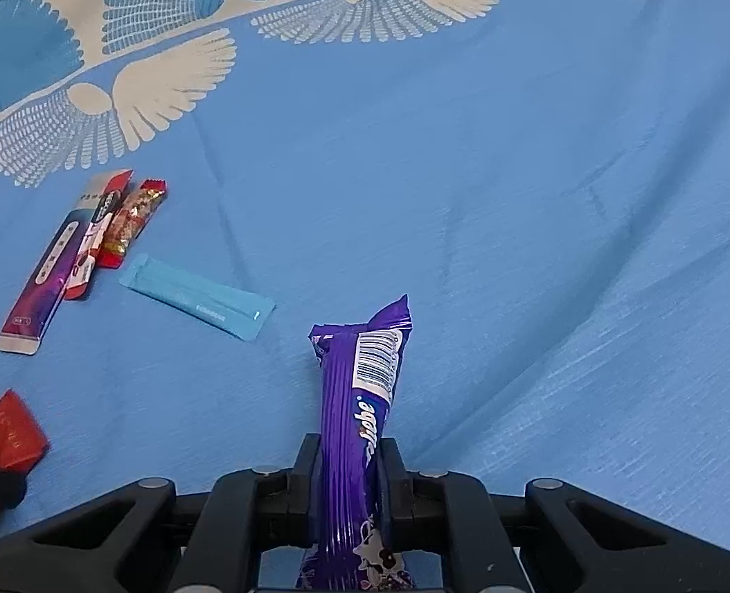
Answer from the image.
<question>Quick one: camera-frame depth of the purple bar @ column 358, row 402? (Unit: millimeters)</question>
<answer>Maybe 138 mm.</answer>
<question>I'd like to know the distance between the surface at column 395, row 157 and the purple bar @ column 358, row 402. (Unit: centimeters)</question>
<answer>19.9 cm</answer>
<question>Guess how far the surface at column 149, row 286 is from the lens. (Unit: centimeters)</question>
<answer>Estimated at 27.1 cm.</answer>
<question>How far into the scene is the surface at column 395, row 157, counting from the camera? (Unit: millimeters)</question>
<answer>The depth is 302 mm.</answer>
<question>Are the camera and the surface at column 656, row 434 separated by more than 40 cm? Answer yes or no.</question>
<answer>no</answer>
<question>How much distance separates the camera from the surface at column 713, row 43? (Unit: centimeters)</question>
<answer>About 35.1 cm from the camera.</answer>
